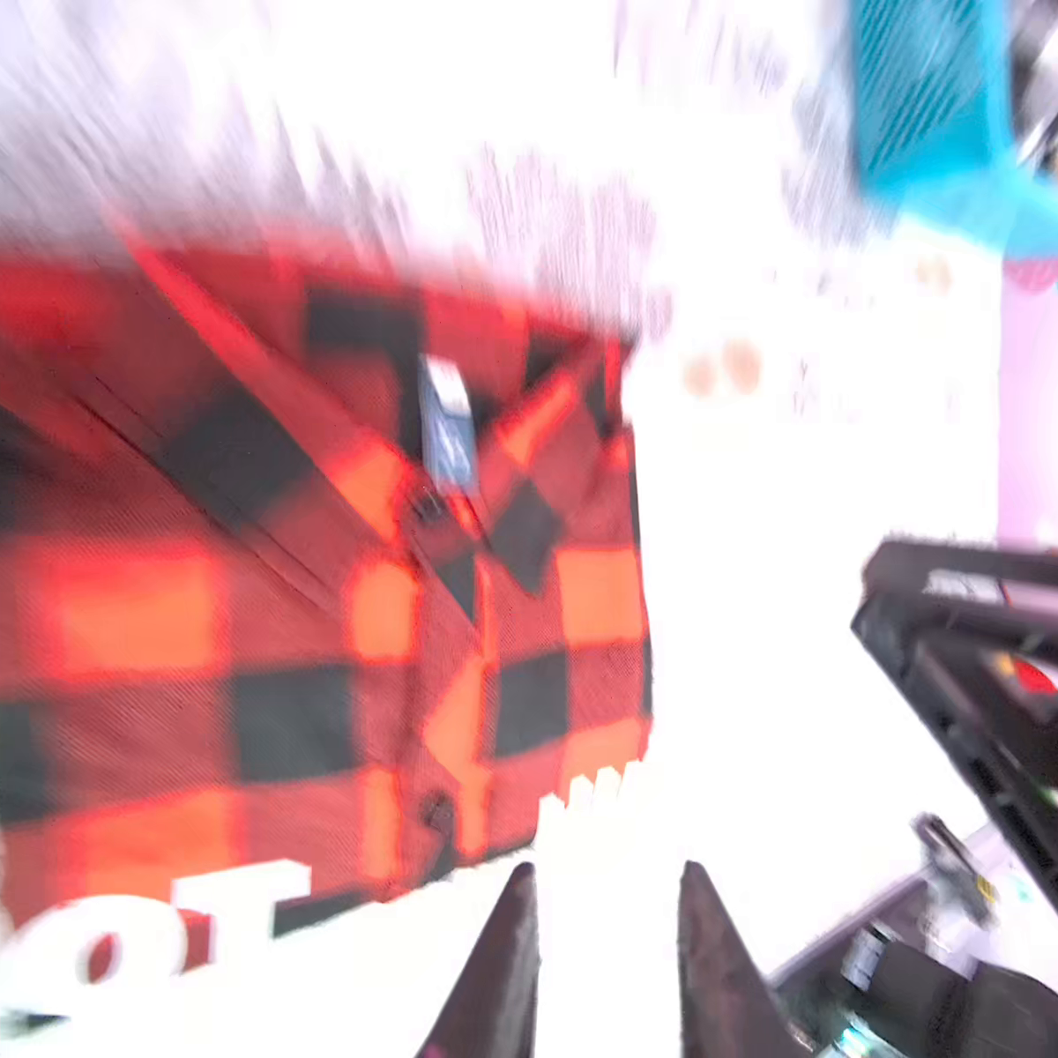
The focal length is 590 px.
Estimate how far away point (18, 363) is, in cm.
16.8
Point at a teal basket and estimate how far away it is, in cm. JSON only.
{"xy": [938, 163], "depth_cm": 36.3}
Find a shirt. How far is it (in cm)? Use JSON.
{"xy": [303, 659], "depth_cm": 20.9}
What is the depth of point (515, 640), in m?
0.26
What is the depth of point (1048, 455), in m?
0.58
